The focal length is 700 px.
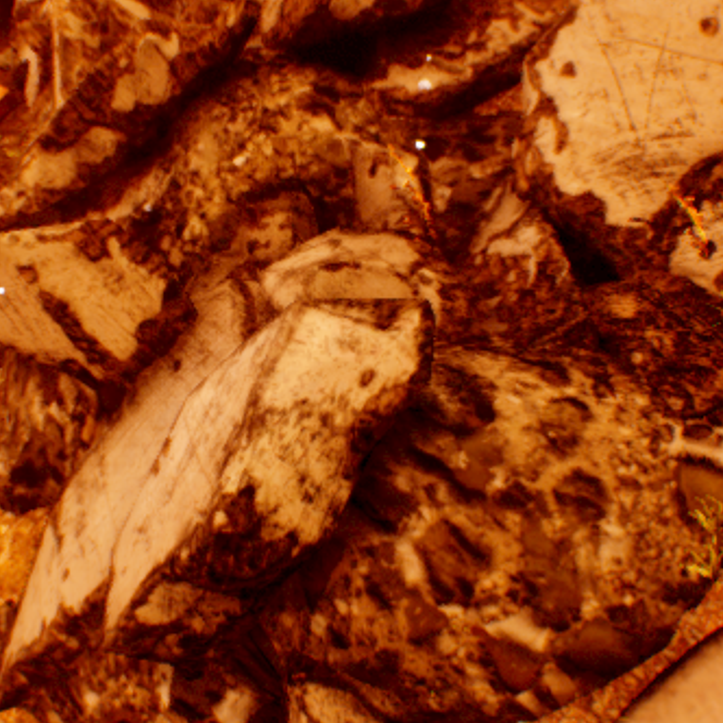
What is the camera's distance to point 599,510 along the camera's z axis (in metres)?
3.29

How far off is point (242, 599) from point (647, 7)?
406cm

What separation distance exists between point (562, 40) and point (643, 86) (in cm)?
59

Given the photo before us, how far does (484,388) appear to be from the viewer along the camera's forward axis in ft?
11.2

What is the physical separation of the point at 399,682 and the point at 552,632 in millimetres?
706

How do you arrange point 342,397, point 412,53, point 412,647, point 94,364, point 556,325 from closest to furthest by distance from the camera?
1. point 342,397
2. point 412,647
3. point 556,325
4. point 94,364
5. point 412,53

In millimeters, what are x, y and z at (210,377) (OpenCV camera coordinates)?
(-800, 77, 3562)

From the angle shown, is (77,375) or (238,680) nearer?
(238,680)

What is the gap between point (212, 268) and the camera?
509 cm

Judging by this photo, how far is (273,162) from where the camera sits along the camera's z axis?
5.04 m

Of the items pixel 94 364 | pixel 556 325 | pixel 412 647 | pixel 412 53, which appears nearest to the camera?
pixel 412 647

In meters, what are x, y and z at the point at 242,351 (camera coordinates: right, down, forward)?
(-0.59, -0.06, 3.33)

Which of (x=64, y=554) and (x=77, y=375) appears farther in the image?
(x=77, y=375)

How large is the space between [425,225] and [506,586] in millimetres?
2428

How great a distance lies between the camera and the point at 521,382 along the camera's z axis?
3474mm

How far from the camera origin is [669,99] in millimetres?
4115

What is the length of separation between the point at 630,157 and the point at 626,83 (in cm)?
48

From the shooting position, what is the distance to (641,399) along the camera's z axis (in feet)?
11.6

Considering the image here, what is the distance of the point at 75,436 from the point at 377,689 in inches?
102

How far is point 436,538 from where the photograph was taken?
3157 mm

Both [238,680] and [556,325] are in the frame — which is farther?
[556,325]

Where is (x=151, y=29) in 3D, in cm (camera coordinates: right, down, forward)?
(-154, -242, 480)

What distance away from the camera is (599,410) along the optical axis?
3453 mm
